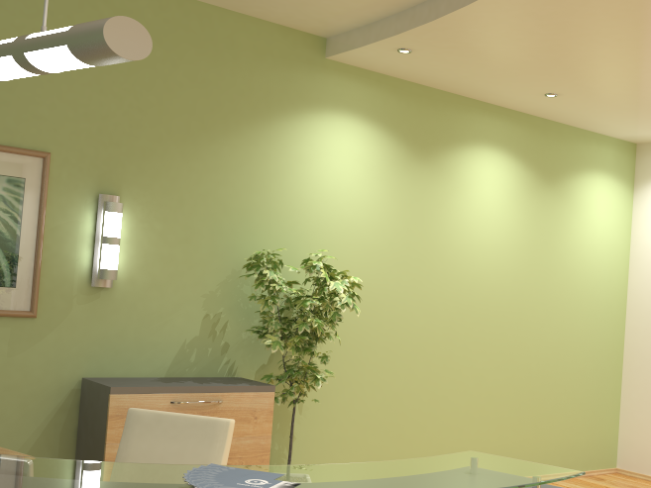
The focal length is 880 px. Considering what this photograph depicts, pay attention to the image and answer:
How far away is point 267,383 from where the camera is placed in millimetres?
6079

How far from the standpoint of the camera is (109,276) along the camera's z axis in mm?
5491

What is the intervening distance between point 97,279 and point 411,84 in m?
3.01

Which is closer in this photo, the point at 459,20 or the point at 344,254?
the point at 459,20

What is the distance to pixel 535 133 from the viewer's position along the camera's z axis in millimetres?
7936

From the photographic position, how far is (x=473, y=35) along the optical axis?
5706 mm

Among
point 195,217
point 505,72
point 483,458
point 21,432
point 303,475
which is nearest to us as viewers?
point 303,475

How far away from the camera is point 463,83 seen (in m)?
6.99

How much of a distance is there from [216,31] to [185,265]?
1614 millimetres

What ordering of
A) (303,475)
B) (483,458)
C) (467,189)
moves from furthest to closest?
(467,189), (483,458), (303,475)

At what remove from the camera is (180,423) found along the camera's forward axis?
3768mm

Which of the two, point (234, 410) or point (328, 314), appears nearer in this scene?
point (234, 410)

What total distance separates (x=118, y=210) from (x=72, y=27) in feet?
9.62

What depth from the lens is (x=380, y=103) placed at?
690 centimetres

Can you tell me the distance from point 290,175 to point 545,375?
3285 millimetres

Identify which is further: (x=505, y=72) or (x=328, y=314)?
(x=505, y=72)

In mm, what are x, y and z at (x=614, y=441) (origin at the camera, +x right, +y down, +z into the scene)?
(2908, 1993, 8636)

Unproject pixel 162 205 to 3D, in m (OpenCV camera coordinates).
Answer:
(-1.06, -0.25, 5.85)

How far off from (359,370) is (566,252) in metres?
2.62

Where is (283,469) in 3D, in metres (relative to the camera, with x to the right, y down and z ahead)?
(-0.11, 0.60, 2.33)

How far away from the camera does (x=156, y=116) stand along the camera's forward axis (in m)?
5.82

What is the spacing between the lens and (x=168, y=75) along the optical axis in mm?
5876

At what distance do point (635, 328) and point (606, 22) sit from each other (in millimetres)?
4295
